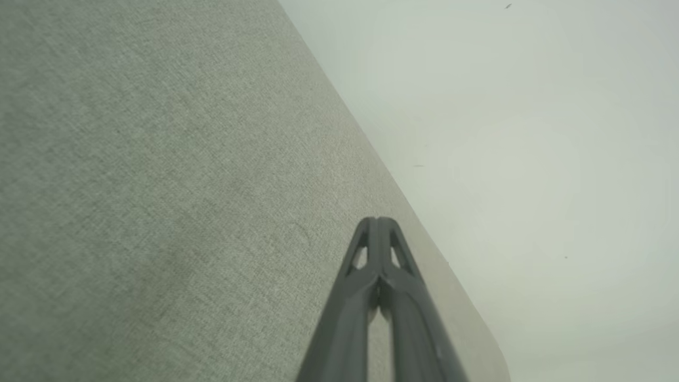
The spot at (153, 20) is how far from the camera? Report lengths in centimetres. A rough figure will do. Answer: Roughly 20 centimetres.
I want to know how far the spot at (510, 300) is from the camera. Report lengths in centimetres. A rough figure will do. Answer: The spot at (510, 300) sits about 79 centimetres away.
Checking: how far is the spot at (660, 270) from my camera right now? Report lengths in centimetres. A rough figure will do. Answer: Looks like 65 centimetres.
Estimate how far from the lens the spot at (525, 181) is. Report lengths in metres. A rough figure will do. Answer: Depth: 0.62 metres.
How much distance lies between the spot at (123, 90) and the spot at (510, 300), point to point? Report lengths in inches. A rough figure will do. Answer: It comes to 36 inches.
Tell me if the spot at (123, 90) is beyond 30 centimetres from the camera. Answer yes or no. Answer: no
